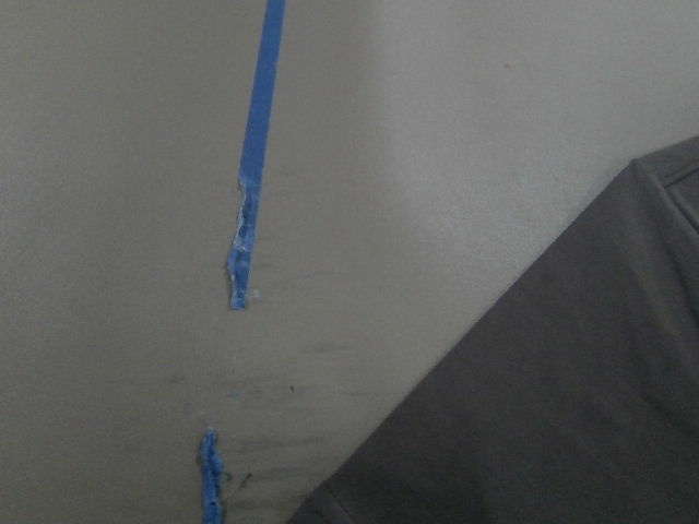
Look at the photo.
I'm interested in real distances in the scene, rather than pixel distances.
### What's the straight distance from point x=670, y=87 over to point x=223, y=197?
Around 0.235 m.

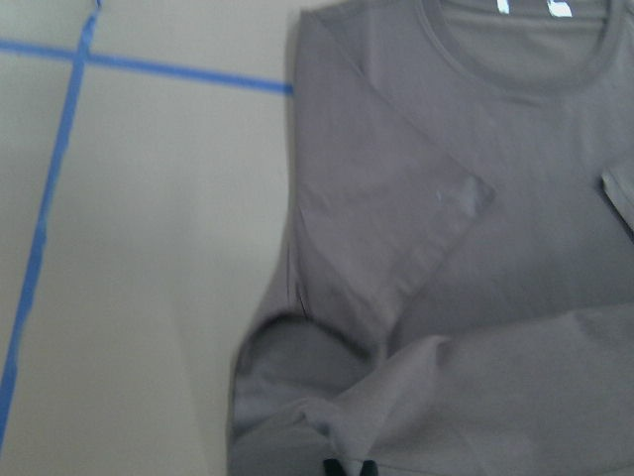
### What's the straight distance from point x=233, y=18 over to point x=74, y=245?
Around 0.224 m.

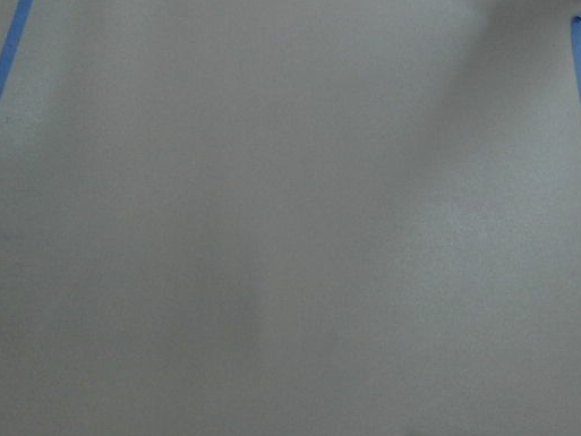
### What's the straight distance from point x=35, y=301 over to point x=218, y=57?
Around 0.197 m.

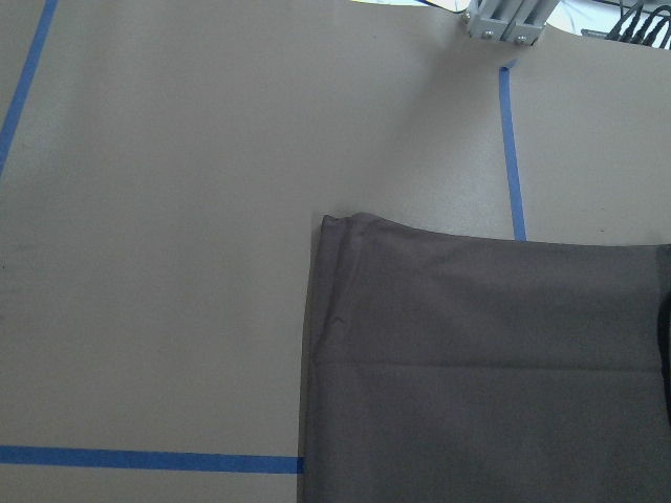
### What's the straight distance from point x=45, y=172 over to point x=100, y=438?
Around 0.194 m.

